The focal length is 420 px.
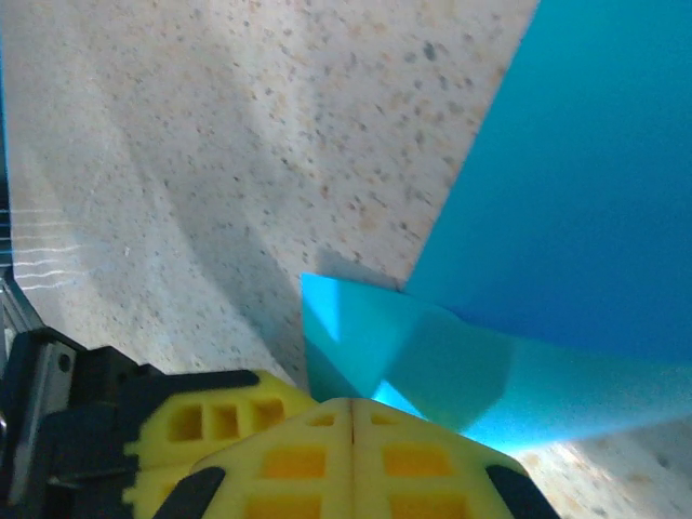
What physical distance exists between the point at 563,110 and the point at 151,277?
0.219m

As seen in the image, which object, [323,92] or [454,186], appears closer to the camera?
[454,186]

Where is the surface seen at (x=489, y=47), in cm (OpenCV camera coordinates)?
(3.3, -5.1, 9.9)

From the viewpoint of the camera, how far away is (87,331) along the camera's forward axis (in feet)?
1.085

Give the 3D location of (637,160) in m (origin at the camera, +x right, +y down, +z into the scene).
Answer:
(0.056, -0.020, 0.081)

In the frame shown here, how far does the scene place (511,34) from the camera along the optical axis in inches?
3.73

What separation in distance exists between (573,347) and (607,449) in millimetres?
23

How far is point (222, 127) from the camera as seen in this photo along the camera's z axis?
176 mm

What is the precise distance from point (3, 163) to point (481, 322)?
0.597 metres

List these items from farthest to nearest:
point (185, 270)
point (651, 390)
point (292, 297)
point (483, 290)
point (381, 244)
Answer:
point (185, 270)
point (292, 297)
point (381, 244)
point (483, 290)
point (651, 390)

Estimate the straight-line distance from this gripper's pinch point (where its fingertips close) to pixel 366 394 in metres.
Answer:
0.043

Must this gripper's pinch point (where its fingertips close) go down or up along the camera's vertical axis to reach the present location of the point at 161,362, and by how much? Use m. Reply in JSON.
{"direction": "down", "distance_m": 0.022}

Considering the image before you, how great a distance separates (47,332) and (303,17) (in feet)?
0.438

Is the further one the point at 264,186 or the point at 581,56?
the point at 264,186

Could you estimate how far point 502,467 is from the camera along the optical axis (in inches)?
2.48

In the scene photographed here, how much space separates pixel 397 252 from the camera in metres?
0.122

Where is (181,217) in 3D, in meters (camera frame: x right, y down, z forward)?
(-0.082, -0.023, 0.208)

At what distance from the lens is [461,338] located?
11.0 cm

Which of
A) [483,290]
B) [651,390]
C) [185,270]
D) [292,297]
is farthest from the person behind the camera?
[185,270]

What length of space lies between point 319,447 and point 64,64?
14.00 inches

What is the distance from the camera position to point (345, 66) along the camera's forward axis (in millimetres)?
128

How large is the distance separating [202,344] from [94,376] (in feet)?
0.200

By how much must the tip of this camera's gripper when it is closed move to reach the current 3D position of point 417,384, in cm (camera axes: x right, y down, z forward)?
(1.9, 0.0, 2.7)

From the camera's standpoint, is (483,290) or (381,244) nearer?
(483,290)

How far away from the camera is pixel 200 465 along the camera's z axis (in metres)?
0.065

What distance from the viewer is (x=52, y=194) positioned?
0.359 metres

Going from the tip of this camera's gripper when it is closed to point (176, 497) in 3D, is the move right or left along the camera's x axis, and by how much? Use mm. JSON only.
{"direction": "left", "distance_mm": 25}
